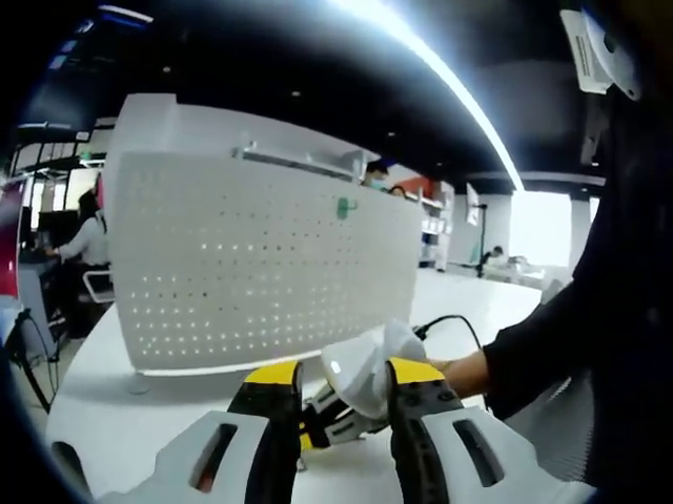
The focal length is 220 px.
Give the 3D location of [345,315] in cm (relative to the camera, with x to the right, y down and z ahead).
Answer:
(1.0, 13.0, 48.9)

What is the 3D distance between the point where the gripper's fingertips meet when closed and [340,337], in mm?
391

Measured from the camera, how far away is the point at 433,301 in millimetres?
950

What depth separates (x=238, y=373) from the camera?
33.9 cm

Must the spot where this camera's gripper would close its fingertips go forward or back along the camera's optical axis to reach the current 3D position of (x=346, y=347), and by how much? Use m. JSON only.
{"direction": "forward", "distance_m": 0.043}

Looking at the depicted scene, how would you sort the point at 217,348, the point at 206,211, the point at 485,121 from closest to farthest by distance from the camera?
the point at 206,211
the point at 217,348
the point at 485,121

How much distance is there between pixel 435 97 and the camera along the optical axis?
2058mm

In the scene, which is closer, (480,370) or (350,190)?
(480,370)

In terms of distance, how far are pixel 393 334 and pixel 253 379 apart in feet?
0.33

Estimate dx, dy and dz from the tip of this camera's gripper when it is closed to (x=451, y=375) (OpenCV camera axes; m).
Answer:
(0.110, 0.065, 0.052)

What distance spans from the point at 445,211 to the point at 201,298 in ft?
16.24

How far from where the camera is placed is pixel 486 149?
2.97m

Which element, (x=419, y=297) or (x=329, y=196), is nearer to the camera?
(x=329, y=196)

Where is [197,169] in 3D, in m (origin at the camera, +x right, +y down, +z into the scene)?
(-0.218, -0.134, 0.270)

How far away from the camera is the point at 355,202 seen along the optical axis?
0.46 meters

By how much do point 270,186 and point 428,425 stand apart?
373mm

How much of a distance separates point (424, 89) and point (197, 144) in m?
2.79

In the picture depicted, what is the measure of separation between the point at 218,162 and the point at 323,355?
1.024ft

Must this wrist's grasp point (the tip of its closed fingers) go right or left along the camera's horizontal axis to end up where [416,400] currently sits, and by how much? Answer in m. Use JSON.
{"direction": "right", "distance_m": 0.031}

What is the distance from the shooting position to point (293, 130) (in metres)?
2.73

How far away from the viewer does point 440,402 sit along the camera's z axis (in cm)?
6.4

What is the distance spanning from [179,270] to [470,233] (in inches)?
211.39

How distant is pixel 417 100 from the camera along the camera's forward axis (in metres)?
2.17

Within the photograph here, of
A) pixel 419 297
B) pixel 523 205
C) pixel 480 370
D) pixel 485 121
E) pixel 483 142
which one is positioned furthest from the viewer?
pixel 523 205

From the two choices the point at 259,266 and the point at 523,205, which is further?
the point at 523,205

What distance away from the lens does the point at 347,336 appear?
1.654 feet

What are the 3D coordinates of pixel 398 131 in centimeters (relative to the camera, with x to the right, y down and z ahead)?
(85.5, -188.2, 289.4)
